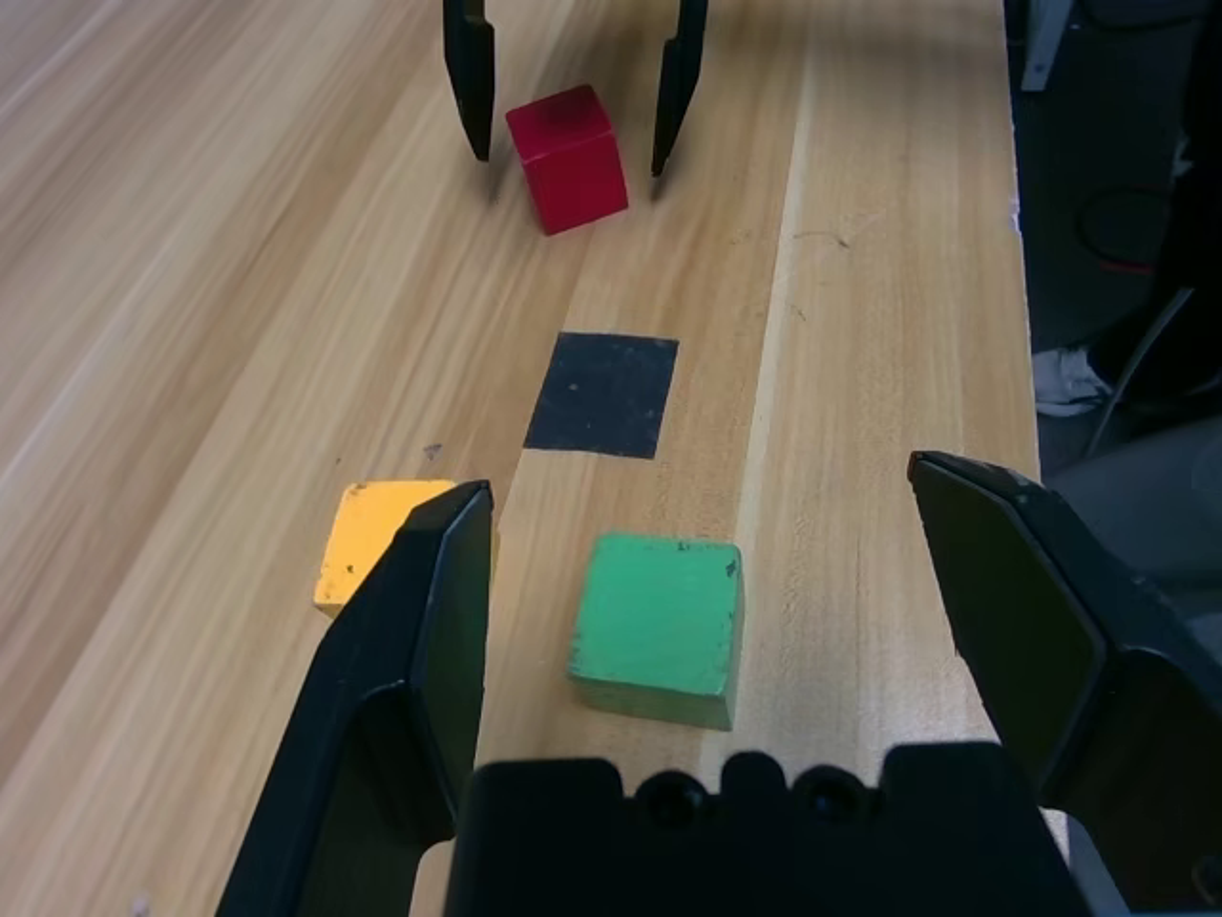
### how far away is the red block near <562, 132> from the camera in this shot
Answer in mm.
Approximately 312 millimeters

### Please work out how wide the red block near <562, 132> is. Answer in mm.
Approximately 39 millimeters

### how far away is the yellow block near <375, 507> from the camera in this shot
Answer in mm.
Approximately 224 millimeters

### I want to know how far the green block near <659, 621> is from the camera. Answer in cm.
Approximately 19.2 centimeters

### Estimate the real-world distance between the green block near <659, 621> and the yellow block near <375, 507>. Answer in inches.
Approximately 3.6 inches

